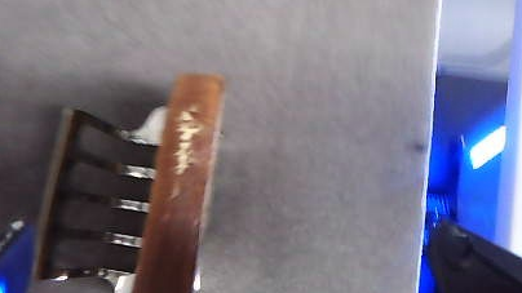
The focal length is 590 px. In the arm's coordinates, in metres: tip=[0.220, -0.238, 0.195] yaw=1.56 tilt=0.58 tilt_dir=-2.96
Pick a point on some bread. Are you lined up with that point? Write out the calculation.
Bread: at (181, 211)
Going straight down, the gripper lands at: (278, 244)
Gap right in the picture ≈ -0.023 m
Gap up in the picture ≈ 0.010 m
Picture right, in the arm's axes = (cos(yaw), sin(yaw)) = (cos(1.56), sin(1.56)) = (0.011, 1.000)
Picture up, in the arm's axes = (-sin(yaw), cos(yaw)) = (-1.000, 0.011)
Move = gap right × picture right + gap up × picture up = -0.023 × (0.011, 1.000) + 0.010 × (-1.000, 0.011) = (-0.010, -0.023) m
New position = tip + move = (0.220, -0.238) + (-0.010, -0.023) = (0.210, -0.261) m
Length of the move = √((-0.010)² + (-0.023)²) = 0.025 m
Lined up (within 0.02 m)? 0.025 ≥ 0.02, so no
